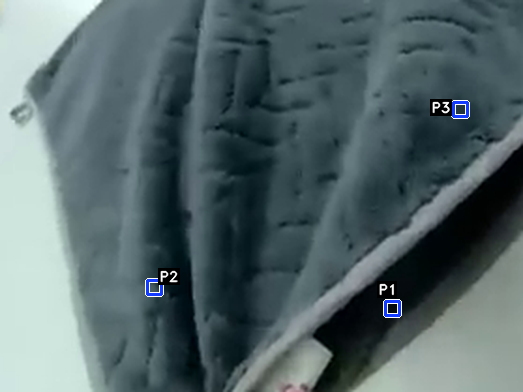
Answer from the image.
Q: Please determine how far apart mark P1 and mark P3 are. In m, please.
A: 0.061
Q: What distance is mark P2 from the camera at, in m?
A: 0.129
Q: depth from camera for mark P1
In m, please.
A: 0.111
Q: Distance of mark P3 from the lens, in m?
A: 0.099
